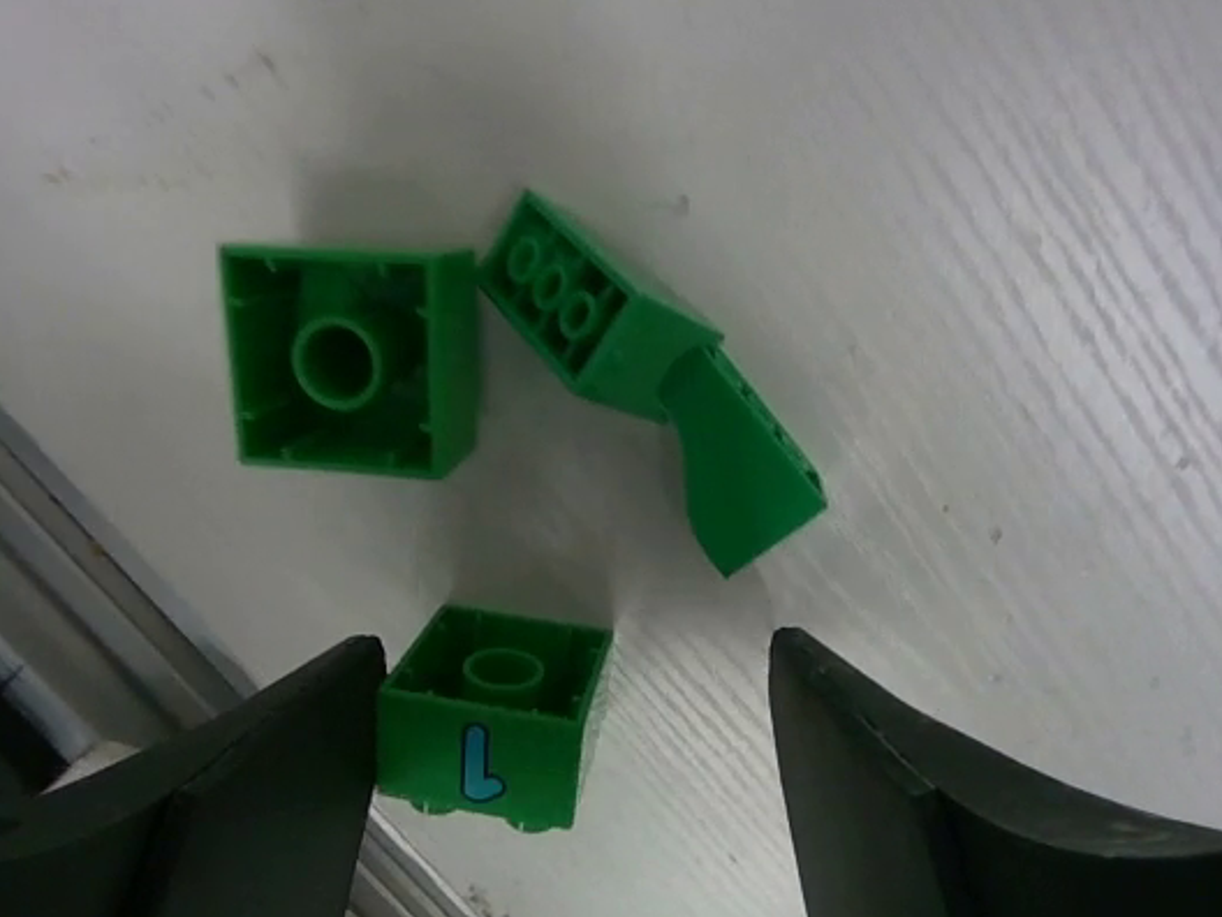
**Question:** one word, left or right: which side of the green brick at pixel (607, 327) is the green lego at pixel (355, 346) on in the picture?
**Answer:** left

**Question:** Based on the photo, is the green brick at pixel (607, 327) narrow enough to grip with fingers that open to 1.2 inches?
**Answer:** yes

